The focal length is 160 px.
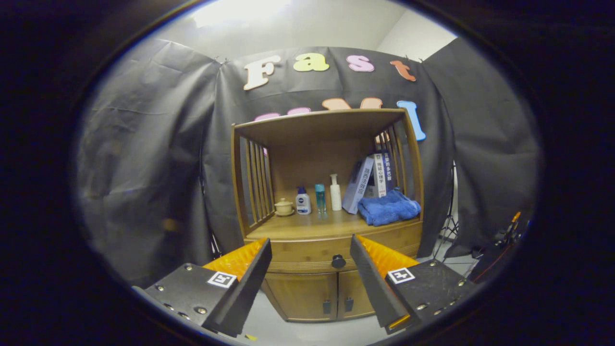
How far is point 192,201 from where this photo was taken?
2.079ft

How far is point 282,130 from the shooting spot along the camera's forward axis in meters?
0.53

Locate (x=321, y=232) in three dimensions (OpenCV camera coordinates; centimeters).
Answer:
(3.1, 17.7, 43.6)

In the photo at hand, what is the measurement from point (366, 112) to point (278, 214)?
1.889ft

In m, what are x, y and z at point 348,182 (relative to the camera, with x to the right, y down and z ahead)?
(0.186, 0.019, 0.756)

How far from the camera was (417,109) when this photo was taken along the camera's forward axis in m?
0.76

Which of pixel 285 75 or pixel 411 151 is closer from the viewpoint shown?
pixel 411 151

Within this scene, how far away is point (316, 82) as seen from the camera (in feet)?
2.48

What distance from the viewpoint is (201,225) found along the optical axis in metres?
0.63

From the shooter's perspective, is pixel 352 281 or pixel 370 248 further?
pixel 352 281

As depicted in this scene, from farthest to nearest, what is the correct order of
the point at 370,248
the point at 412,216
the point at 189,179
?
the point at 189,179, the point at 412,216, the point at 370,248

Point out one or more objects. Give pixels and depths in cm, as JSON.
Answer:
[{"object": "countertop", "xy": [307, 223], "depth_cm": 54.3}, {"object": "drawer", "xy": [331, 249], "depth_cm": 39.6}, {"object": "wooden cabinet", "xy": [326, 225], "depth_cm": 49.4}]

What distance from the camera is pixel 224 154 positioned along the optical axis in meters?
0.75

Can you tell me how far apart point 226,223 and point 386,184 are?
80.3cm

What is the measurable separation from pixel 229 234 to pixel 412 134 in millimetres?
966

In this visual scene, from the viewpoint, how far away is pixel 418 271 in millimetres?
61

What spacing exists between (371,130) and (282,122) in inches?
15.20

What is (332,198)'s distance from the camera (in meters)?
0.71
